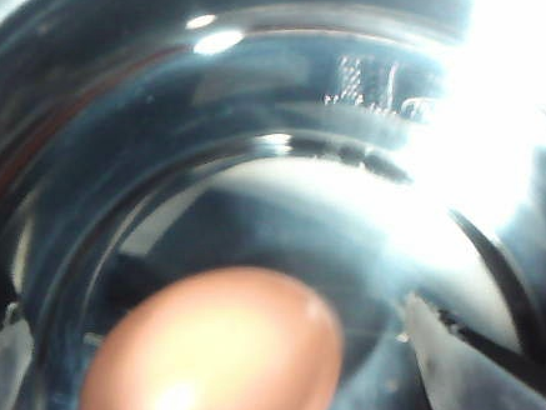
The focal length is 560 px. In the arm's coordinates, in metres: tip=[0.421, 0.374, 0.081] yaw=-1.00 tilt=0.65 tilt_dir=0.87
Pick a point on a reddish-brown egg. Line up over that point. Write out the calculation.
Reddish-brown egg: pixel (211, 374)
Going straight down, the gripper lands at: (224, 321)
Gap right in the image ≈ 0.004 m
Gap up in the image ≈ -0.011 m
Image right, in the arm's axes = (cos(yaw), sin(yaw)) = (cos(-1.00), sin(-1.00)) = (0.540, -0.841)
Image up, in the arm's axes = (-sin(yaw), cos(yaw)) = (0.841, 0.540)
Move = gap right × image right + gap up × image up = 0.004 × (0.540, -0.841) + (-0.011) × (0.841, 0.540) = (-0.007, -0.009) m
Target = tip + move = (0.421, 0.374) + (-0.007, -0.009) = (0.414, 0.365) m
Length of the move = √((-0.007)² + (-0.009)²) = 0.011 m
Lined up before moving (within 0.02 m)? 0.011 < 0.02, so yes
